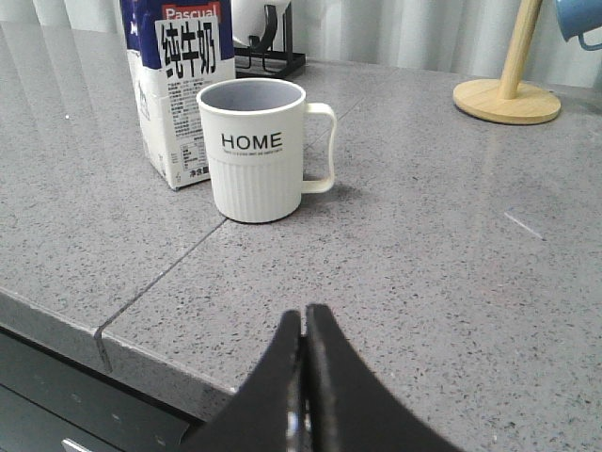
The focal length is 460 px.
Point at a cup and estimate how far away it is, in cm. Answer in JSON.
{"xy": [251, 117], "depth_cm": 32.4}
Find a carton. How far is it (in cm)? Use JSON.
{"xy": [179, 40], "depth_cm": 35.6}
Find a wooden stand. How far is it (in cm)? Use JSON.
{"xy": [506, 101], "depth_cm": 57.7}
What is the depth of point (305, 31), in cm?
81.6
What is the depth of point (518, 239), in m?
0.361
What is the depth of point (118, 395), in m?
0.309
